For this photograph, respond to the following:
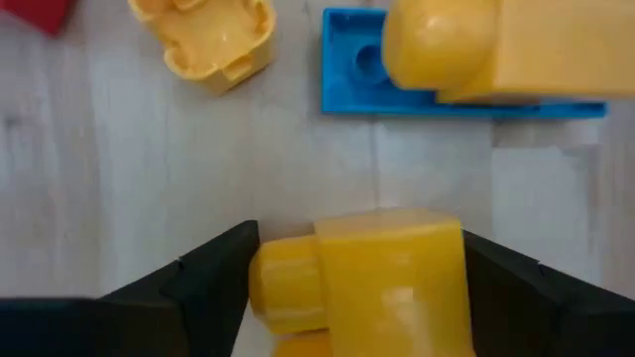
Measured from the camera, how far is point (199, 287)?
65 mm

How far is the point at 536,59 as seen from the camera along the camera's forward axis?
7.5 centimetres

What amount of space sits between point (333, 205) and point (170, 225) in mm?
56

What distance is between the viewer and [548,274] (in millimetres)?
69

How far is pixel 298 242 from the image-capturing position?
0.298 feet

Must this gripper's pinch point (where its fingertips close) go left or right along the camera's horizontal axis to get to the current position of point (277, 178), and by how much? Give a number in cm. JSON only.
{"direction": "left", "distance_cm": 2.4}

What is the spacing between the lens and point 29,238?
0.104 metres

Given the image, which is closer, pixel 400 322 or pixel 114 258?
pixel 400 322

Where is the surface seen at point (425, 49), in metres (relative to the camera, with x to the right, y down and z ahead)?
(0.026, -0.032, 0.079)

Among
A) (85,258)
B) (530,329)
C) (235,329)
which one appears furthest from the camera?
(85,258)

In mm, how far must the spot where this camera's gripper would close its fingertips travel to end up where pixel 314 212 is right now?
14

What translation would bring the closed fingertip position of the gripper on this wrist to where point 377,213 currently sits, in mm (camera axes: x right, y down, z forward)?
(10, -7, 1)

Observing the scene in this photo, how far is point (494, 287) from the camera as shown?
7.5 cm

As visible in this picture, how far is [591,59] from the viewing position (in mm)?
76

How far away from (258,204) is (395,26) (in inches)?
2.73

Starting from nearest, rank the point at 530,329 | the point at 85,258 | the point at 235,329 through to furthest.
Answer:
the point at 530,329 → the point at 235,329 → the point at 85,258

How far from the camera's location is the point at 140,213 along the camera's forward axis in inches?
4.25

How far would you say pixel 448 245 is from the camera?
8.1cm

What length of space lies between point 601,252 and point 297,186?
0.122 metres

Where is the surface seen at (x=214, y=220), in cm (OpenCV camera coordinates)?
(-3.5, 1.4, 11.0)

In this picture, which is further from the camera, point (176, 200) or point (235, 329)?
point (176, 200)

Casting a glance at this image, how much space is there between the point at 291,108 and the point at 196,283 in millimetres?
67

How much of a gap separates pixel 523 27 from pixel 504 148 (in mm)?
56

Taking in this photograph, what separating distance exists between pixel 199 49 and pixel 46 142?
6.0cm

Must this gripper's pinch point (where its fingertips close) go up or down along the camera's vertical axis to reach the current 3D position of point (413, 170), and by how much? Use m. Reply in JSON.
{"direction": "up", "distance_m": 0.022}

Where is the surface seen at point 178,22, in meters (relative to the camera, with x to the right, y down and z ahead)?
(-0.042, -0.047, 0.096)
